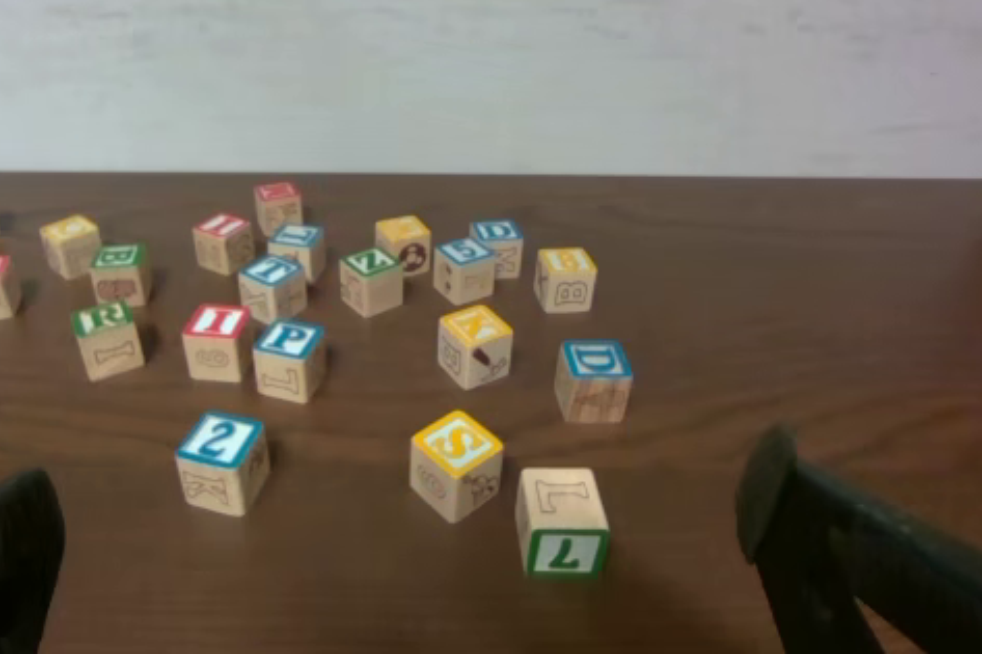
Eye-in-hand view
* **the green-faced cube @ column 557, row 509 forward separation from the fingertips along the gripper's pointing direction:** 126 mm
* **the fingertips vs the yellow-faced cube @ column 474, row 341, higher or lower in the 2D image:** lower
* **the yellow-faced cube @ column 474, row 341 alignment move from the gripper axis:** 40 mm to the right / 103 mm down
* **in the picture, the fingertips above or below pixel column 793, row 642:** above
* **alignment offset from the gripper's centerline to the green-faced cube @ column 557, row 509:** 62 mm to the right / 117 mm down
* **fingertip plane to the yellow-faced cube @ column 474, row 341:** 231 mm
